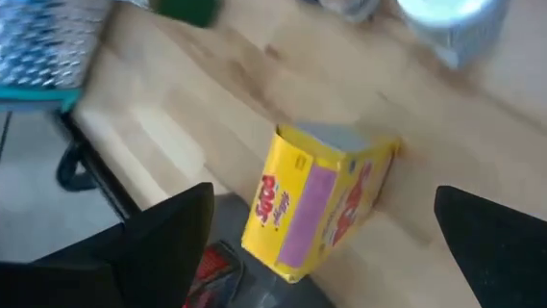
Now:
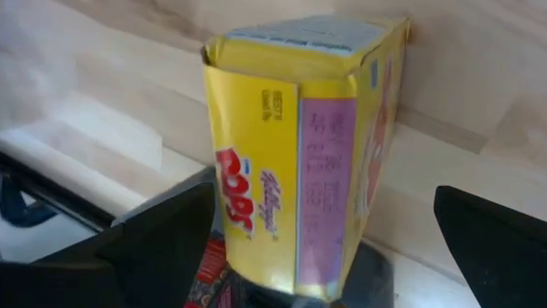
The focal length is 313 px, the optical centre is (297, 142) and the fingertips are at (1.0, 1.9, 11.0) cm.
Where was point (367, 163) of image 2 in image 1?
[338, 213]
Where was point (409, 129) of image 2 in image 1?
[380, 214]
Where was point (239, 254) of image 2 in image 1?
[254, 235]
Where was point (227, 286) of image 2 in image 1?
[207, 291]
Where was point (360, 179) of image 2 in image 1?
[329, 218]
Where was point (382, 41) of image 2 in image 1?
[362, 151]
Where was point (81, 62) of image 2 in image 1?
[174, 87]
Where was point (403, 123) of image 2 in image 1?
[377, 210]
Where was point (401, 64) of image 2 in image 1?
[385, 168]
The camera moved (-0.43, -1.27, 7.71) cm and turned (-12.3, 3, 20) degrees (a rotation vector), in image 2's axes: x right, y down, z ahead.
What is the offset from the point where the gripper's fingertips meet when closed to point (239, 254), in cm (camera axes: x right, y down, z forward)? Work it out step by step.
Same point in image 1: (254, 235)
Lens distortion: small
With the camera's turn undone = (254, 235) rotated by (12.3, -3, -20) degrees = (262, 178)
Parallax in y = 178 - 254 = -76 px
Pixels from centre = 178 - 142 = 36 px
Depth = (focal length × move down - pixels from centre × move ahead) / parallax = (313 × (-1.27) - 36 × 7.71) / (-76) = (-397.51 - 277.56) / (-76) = -675.07 / (-76) = 8.9 cm
Right of the camera = (x - centre x) × depth / focal length = (239 - 297) × 8.9 / 313 = -1.6 cm
Down from the camera = (y - centre y) × depth / focal length = (254 - 142) × 8.9 / 313 = 3.2 cm
From the fingertips = (right, down, depth) - fingertips = (-1.6, 3.2, 8.9) - (1.0, 1.9, 11.0) = (-2.6, 1.3, -2.1) cm
If I closed now, would that point be between the fingertips? maybe
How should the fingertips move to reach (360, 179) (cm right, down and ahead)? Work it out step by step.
Same point in image 1: (329, 218)
Lens distortion: small
With the camera's turn undone = (329, 218) rotated by (12.3, -3, -20) degrees = (324, 138)
Parallax in y = 138 - 179 = -41 px
Pixels from centre = 138 - 142 = -4 px
Depth = (focal length × move down - pixels from centre × move ahead) / parallax = (313 × (-1.27) - (-4) × 7.71) / (-41) = (-397.51 - (-30.84)) / (-41) = -366.67 / (-41) = 8.9 cm
Right of the camera = (x - centre x) × depth / focal length = (360 - 297) × 8.9 / 313 = 1.8 cm
Down from the camera = (y - centre y) × depth / focal length = (179 - 142) × 8.9 / 313 = 1.1 cm
From the fingertips = (right, down, depth) - fingertips = (1.8, 1.1, 8.9) - (1.0, 1.9, 11.0) = (0.8, -0.8, -2.1) cm
If I closed now, would that point be between the fingertips? maybe
